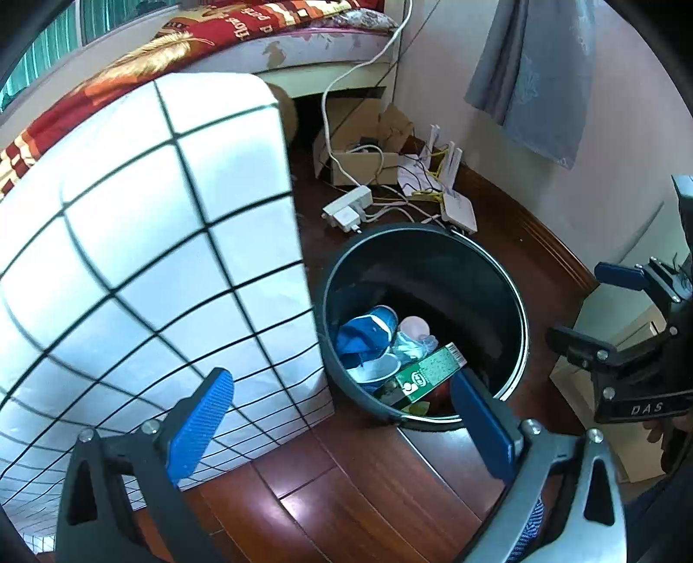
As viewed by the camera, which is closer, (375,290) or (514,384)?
(514,384)

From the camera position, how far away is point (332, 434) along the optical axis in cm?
39.5

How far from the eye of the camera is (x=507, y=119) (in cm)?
40.2

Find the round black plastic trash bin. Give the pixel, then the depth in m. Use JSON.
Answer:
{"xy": [515, 303], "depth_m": 0.256}

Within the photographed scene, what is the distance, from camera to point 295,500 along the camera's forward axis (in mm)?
330

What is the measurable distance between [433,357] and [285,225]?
26.3cm

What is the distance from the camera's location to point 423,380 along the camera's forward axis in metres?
0.28

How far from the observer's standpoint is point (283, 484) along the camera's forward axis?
0.34 meters

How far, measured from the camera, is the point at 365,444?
388 millimetres

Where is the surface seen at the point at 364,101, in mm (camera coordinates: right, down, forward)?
(89, -669, 728)

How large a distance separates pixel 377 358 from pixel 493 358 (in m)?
0.16

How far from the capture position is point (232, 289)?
0.12 m

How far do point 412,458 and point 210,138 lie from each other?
0.48m

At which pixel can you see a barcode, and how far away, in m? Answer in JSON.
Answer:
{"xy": [455, 354], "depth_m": 0.325}

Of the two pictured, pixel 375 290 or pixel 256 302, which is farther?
pixel 375 290

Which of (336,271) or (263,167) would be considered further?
(336,271)

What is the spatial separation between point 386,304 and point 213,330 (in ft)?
1.08

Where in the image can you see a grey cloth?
[532, 73]

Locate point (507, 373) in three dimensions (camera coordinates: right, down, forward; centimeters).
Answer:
(17.3, 8.1, 22.1)

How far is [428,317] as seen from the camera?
1.375 feet
